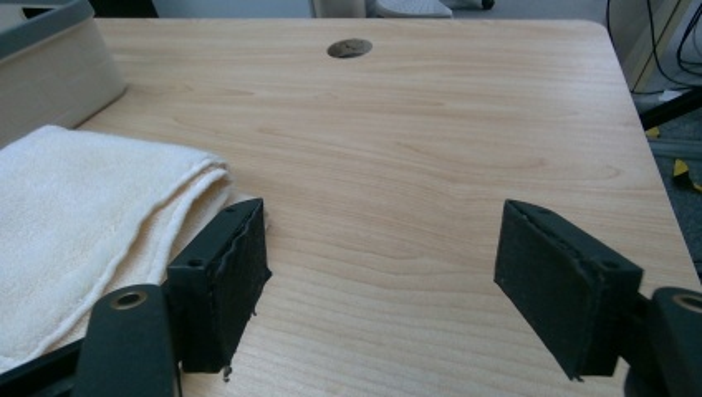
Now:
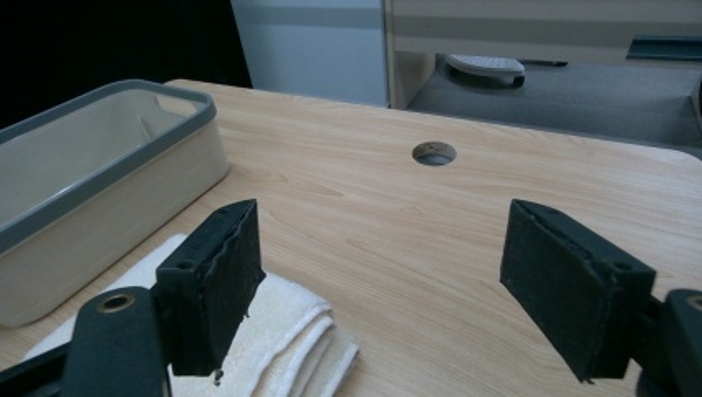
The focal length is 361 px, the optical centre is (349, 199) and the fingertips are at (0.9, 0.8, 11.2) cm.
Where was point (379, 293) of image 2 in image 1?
[292, 167]
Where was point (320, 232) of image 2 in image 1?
[229, 127]
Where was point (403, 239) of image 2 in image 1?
[318, 120]
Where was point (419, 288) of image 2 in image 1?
[335, 157]
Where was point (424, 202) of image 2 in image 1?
[339, 88]
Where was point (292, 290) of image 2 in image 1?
[178, 149]
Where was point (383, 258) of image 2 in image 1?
[296, 139]
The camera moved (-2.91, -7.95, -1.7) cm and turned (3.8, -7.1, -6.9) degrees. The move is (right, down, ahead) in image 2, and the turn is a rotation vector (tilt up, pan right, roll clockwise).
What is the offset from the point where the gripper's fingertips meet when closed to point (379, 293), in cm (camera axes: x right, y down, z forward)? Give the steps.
Match in image 1: (292, 167)
Lens distortion: small
Without the rotation = (292, 167) rotated by (-3.8, 7.1, 6.9) degrees = (340, 187)
Shift in y = 187 - 293 = -106 px
Pixels from centre = 187 - 199 = -12 px
Depth = (focal length · move down - pixels from centre · move ahead) / shift = (361 · (-7.95) - (-12) · (-1.7)) / (-106) = (-2869.95 - 20.4) / (-106) = -2890.35 / (-106) = 27.3 cm
Right of the camera = (x - centre x) · depth / focal length = (379 - 349) · 27.3 / 361 = 2.3 cm
Down from the camera = (y - centre y) · depth / focal length = (293 - 199) · 27.3 / 361 = 7.1 cm
Offset = (right, down, depth) - fingertips = (2.3, 7.1, 27.3) - (0.9, 0.8, 11.2) = (1.4, 6.3, 16.1) cm
Is that point where the fingertips would close? no
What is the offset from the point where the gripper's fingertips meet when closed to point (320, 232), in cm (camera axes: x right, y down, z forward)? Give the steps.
Match in image 1: (229, 127)
Lens distortion: small
Without the rotation = (229, 127) rotated by (-3.8, 7.1, 6.9) degrees = (286, 143)
Shift in y = 143 - 232 = -89 px
Pixels from centre = 143 - 199 = -56 px
Depth = (focal length · move down - pixels from centre · move ahead) / shift = (361 · (-7.95) - (-56) · (-1.7)) / (-89) = (-2869.95 - 95.2) / (-89) = -2965.15 / (-89) = 33.3 cm
Right of the camera = (x - centre x) · depth / focal length = (320 - 349) · 33.3 / 361 = -2.7 cm
Down from the camera = (y - centre y) · depth / focal length = (232 - 199) · 33.3 / 361 = 3.0 cm
Offset = (right, down, depth) - fingertips = (-2.7, 3.0, 33.3) - (0.9, 0.8, 11.2) = (-3.6, 2.2, 22.1) cm
Is that point where the fingertips would close? no
